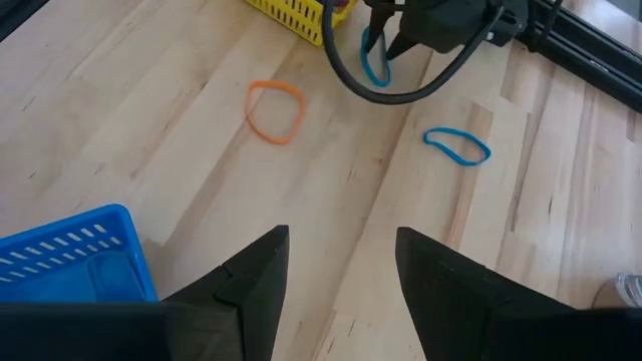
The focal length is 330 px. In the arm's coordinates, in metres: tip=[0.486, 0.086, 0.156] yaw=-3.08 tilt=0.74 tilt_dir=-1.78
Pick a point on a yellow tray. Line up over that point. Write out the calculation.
Yellow tray: at (302, 21)
Where the gripper would land: (282, 273)
Gap right in the picture ~ 0.005 m
Gap up in the picture ~ 0.232 m
Picture right, in the arm's axes = (cos(yaw), sin(yaw)) = (cos(-3.08), sin(-3.08)) = (-0.998, -0.062)
Picture up, in the arm's axes = (-sin(yaw), cos(yaw)) = (0.062, -0.998)
Move = gap right * picture right + gap up * picture up = 0.005 * (-0.998, -0.062) + 0.232 * (0.062, -0.998) = (0.009, -0.232) m
Goal = tip + move = (0.486, 0.086) + (0.009, -0.232) = (0.495, -0.146) m
Distance to move = sqrt(0.009**2 + (-0.232)**2) = 0.232 m
Already lined up (within 0.02 m)? 0.232 >= 0.02, so no
